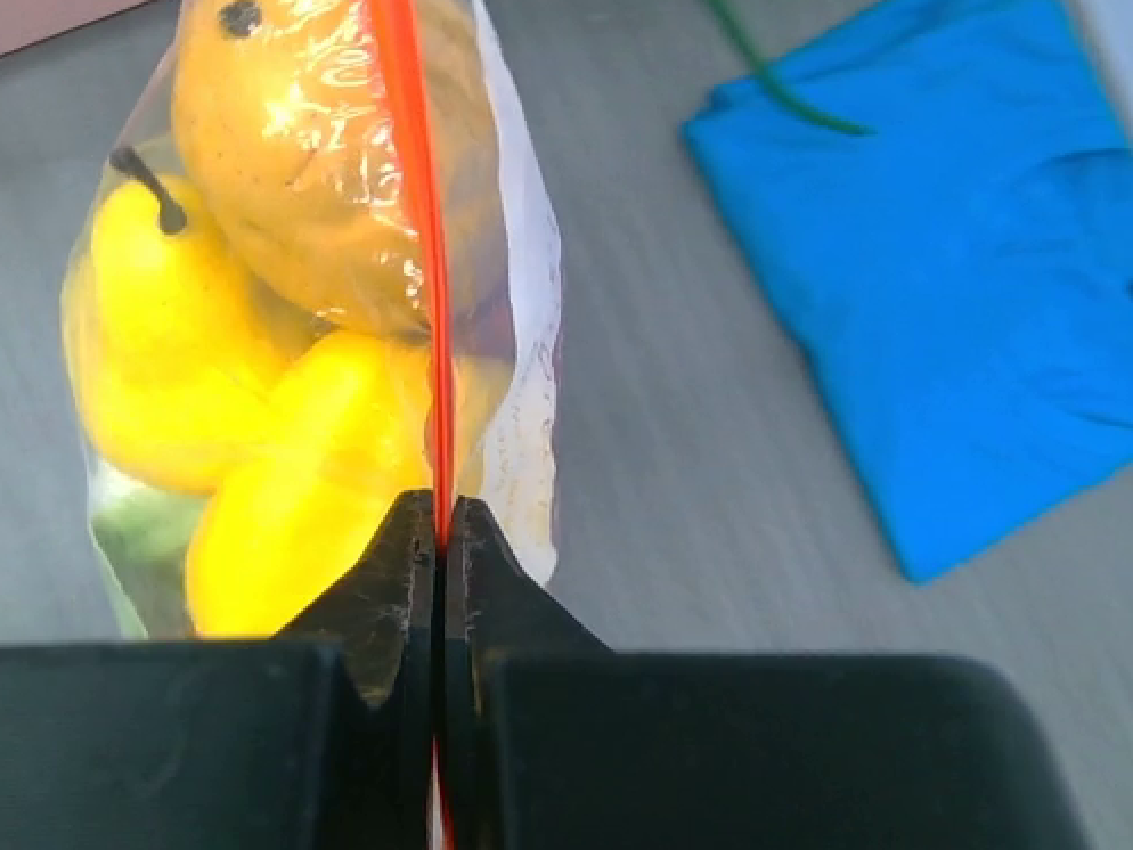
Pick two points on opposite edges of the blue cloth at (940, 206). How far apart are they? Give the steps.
Actual size ≈ 24.4 cm
Opposite edges: (846, 23), (1084, 485)
Size in the image = √((1084 - 846)² + (485 - 23)²) = 520 px
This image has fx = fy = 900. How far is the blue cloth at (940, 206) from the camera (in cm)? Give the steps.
Depth = focal length · actual size / size in the image = 900 · 24.4 / 520 = 42.2 cm
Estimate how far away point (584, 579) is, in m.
0.386
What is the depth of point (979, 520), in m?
0.404
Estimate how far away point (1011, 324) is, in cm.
41.0
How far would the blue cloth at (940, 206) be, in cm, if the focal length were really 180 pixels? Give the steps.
Depth = focal length · actual size / size in the image = 180 · 24.4 / 520 = 8.4 cm
